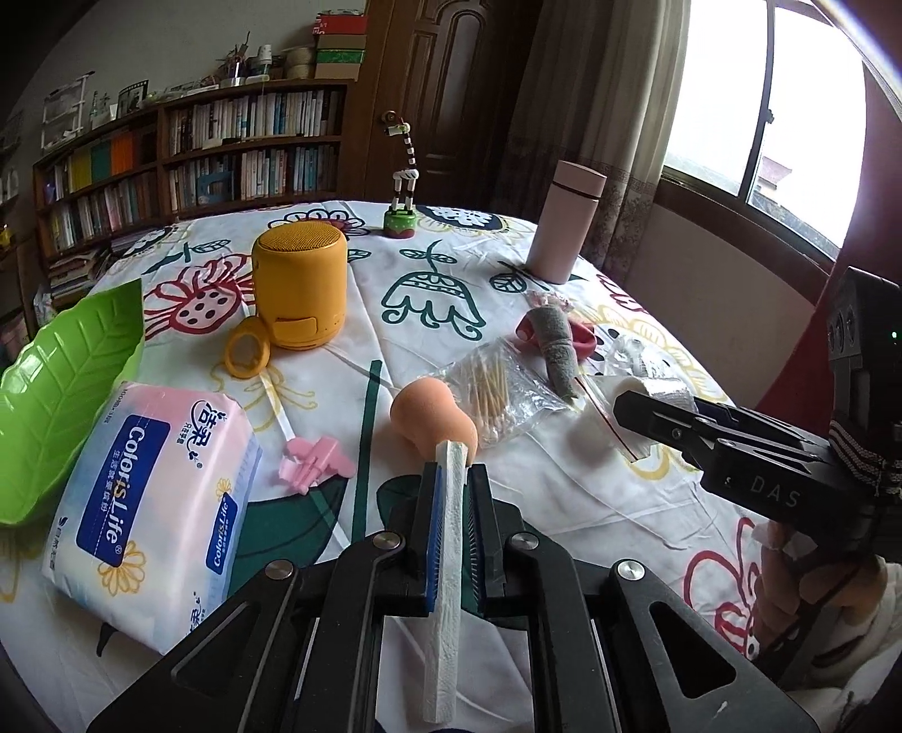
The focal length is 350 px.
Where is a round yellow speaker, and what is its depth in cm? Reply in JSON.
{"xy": [299, 293], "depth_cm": 20.9}
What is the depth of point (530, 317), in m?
0.283
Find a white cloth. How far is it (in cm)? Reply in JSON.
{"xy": [564, 507], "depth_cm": 19.0}
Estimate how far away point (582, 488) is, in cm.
20.3
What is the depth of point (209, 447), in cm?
12.2
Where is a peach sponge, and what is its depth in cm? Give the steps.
Location: (431, 414)
Endpoints: (411, 444), (461, 408)
Apparent size = sqrt((461 - 411)^2 + (444 - 408)^2) = 62 px
True size: about 3.4 cm
Distance from the camera = focal length * true size / apparent size = 350 * 3.4 / 62 = 19.2 cm
